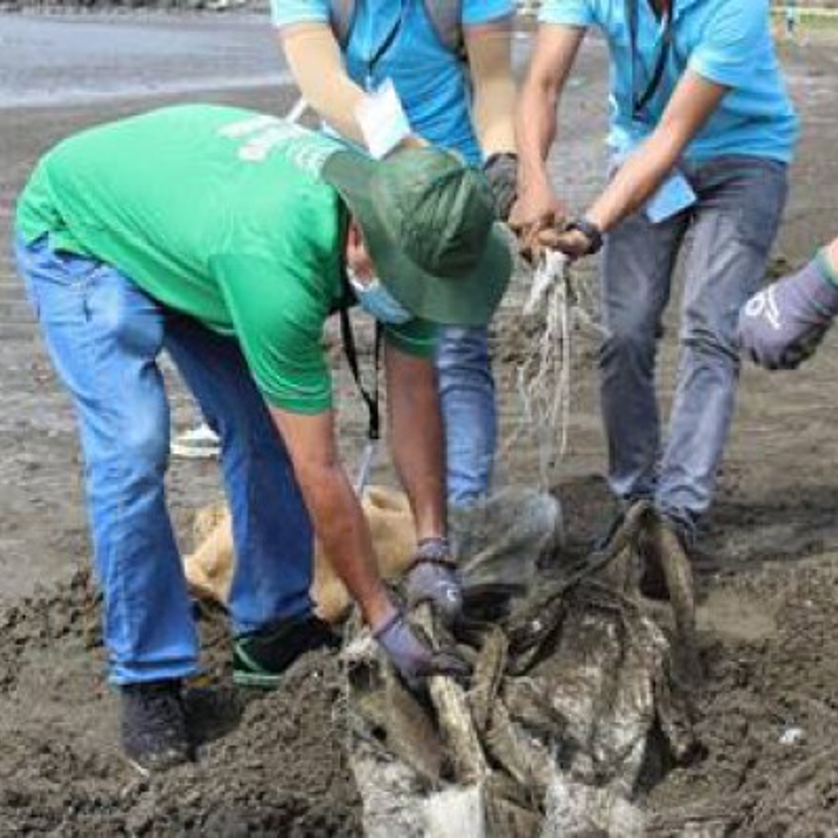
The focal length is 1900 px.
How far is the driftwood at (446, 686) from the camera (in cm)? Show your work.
Edges: (420, 603), (475, 785)
True size across the view ≈ 38.7 cm
Apparent size = sqrt((475 - 420)^2 + (785 - 603)^2) = 190 px
Depth = focal length * true size / apparent size = 1900 * 38.7 / 190 = 387.0 cm
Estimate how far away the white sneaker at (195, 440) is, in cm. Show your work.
Edges: (170, 440), (219, 440)
True size across the view ≈ 16.6 cm
Apparent size = 219 - 170 = 49 px
Depth = focal length * true size / apparent size = 1900 * 16.6 / 49 = 643.7 cm
